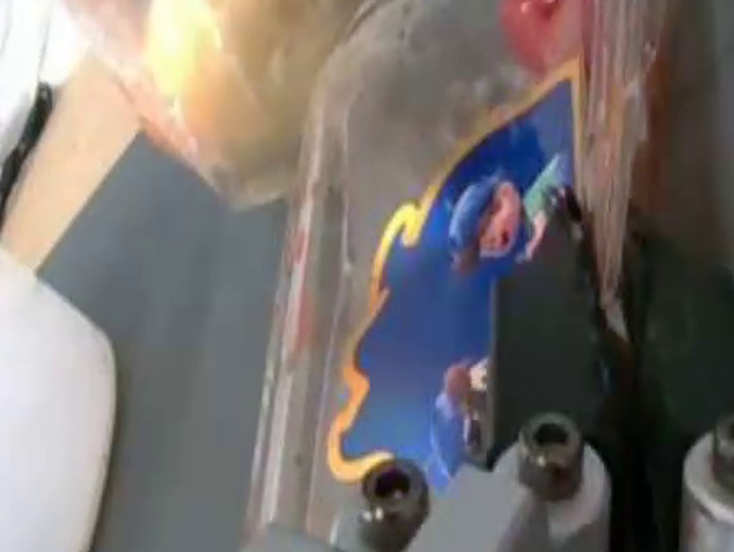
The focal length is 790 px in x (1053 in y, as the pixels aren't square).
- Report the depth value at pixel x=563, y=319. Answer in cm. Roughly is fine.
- Roughly 11cm.
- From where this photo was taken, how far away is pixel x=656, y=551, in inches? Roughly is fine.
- Roughly 4in.
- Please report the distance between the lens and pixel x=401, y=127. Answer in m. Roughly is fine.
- Roughly 0.21m.
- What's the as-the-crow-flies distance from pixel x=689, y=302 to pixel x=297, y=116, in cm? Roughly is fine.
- Roughly 17cm.
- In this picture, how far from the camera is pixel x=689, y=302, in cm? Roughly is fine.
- Roughly 11cm.
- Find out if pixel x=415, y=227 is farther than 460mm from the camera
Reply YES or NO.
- NO.
